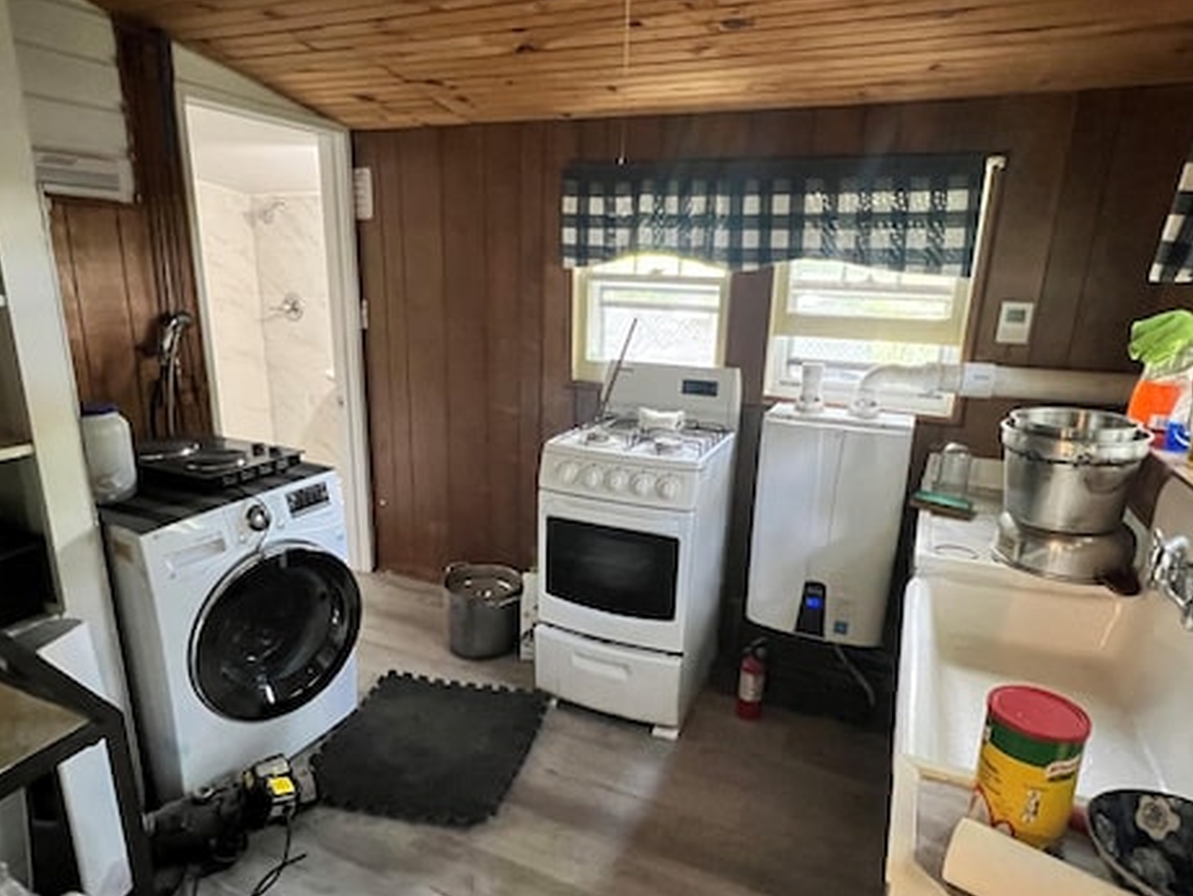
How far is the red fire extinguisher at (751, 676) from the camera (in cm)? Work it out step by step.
Opposite edges: (756, 643), (748, 719)
Real span ≈ 27.6 cm
Span in pixels = √((756 - 748)² + (719 - 643)²) = 76 px
Focal length ≈ 690 px
Distance from the camera = focal length · real span / span in pixels = 690 · 27.6 / 76 = 250.6 cm
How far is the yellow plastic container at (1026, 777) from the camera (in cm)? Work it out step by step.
Opposite edges: (1045, 688), (1011, 836)
Real span ≈ 16.3 cm
Span in pixels = √((1045 - 1011)² + (836 - 688)²) = 152 px
Distance from the camera = focal length · real span / span in pixels = 690 · 16.3 / 152 = 74.0 cm
